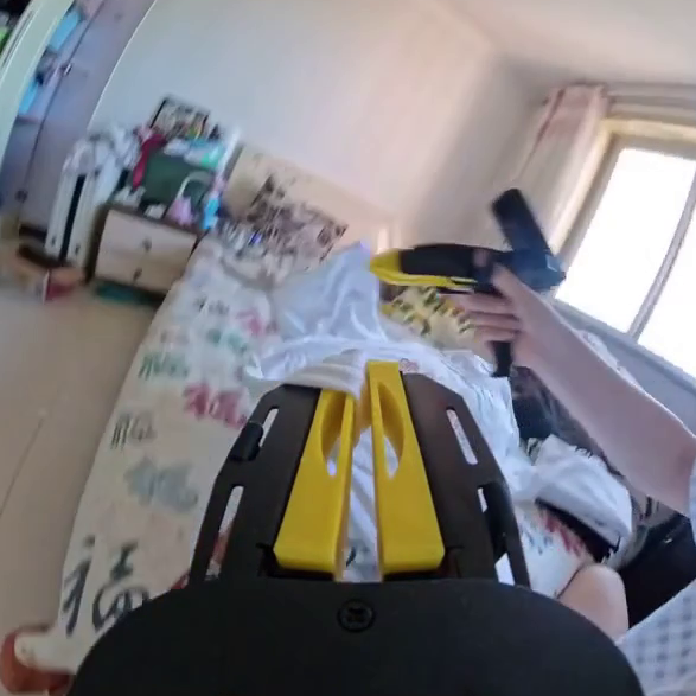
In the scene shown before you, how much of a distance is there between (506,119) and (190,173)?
97.07 inches

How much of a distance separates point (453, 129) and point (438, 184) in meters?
0.46

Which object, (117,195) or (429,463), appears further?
(117,195)

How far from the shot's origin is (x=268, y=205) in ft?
5.72

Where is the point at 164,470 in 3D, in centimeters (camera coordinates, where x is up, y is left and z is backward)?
(-13.1, 20.1, -31.7)

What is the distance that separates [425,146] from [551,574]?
2.57 meters

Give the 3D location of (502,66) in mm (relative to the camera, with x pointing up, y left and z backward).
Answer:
(2313, -1220, -1944)

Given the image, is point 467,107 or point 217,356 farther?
point 467,107

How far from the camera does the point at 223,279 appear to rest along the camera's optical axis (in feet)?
3.68

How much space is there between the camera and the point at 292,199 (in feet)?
6.29

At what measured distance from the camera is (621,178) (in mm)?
1655

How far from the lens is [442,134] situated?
2.14 metres

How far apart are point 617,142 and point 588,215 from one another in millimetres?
691

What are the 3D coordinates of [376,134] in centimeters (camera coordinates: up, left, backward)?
(148.1, -18.0, -202.6)

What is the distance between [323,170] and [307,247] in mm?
637

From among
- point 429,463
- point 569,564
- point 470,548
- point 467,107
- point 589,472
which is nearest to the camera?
point 470,548

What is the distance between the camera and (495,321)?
288 mm

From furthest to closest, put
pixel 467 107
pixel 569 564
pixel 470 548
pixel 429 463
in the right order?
1. pixel 467 107
2. pixel 569 564
3. pixel 429 463
4. pixel 470 548

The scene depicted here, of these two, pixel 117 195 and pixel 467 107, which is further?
pixel 467 107

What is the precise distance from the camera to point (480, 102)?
207.9 centimetres

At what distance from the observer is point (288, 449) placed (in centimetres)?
8.5

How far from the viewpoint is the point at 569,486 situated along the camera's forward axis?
21.75 inches

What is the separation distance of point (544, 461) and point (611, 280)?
1767 mm
